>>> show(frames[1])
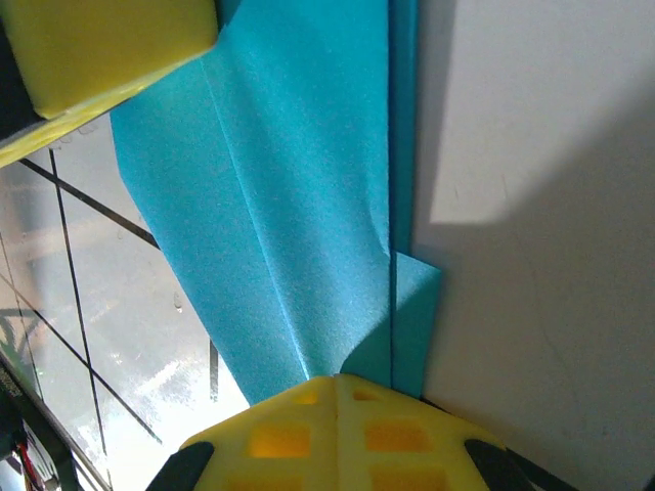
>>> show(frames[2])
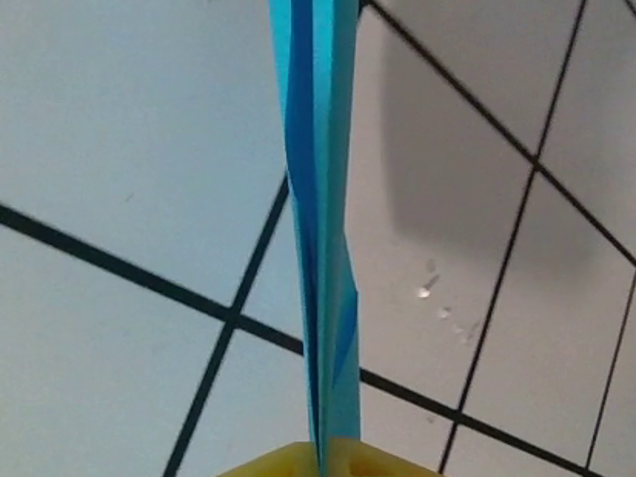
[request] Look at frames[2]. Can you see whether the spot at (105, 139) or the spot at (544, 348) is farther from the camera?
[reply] The spot at (544, 348).
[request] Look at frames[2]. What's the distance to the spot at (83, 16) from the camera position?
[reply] 0.128 m.
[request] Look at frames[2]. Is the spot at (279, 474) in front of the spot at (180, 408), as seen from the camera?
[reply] Yes.
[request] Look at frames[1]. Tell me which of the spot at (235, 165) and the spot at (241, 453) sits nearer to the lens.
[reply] The spot at (241, 453).
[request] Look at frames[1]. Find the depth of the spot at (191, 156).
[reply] 0.100 m.
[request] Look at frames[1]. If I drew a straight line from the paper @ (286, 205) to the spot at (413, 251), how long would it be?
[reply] 0.028 m.
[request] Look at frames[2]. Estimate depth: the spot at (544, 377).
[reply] 0.244 m.
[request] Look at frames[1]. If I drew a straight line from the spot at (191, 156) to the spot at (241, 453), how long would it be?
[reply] 0.070 m.
